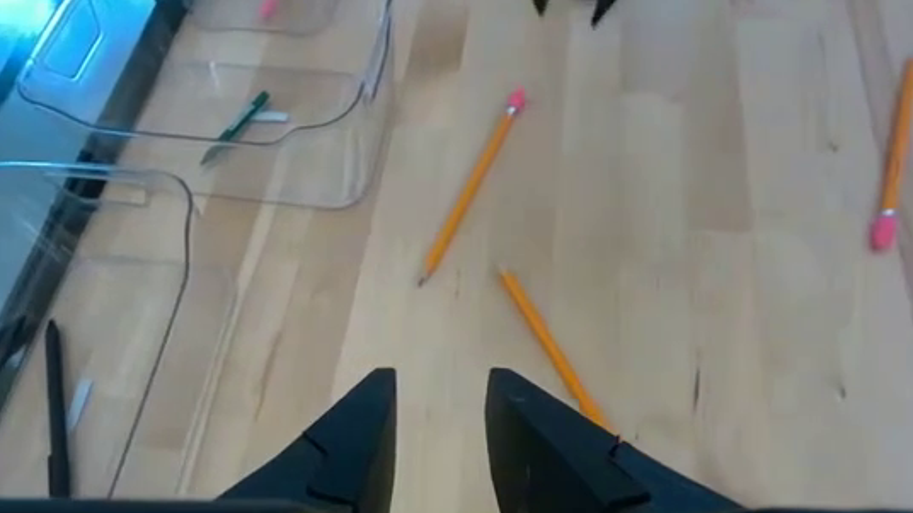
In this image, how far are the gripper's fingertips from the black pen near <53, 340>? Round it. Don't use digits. Sixteen inches.
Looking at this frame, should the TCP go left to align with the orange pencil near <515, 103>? No.
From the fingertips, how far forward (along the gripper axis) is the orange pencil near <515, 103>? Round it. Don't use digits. Sixteen inches.
